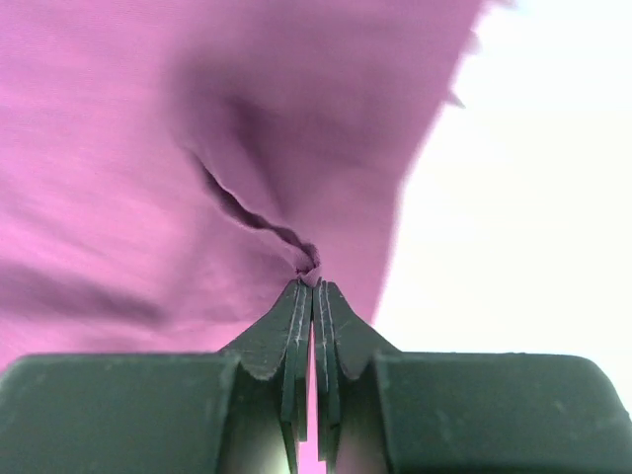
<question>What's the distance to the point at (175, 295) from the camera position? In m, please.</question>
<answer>approx. 0.208 m</answer>
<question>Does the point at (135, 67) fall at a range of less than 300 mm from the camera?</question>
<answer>yes</answer>
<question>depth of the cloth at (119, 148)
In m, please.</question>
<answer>approx. 0.182 m</answer>
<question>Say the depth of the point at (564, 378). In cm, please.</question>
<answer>approx. 3.1 cm</answer>
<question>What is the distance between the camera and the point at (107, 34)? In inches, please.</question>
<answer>approx. 6.4 in</answer>
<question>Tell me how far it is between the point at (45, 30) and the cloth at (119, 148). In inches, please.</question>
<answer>approx. 2.1 in</answer>
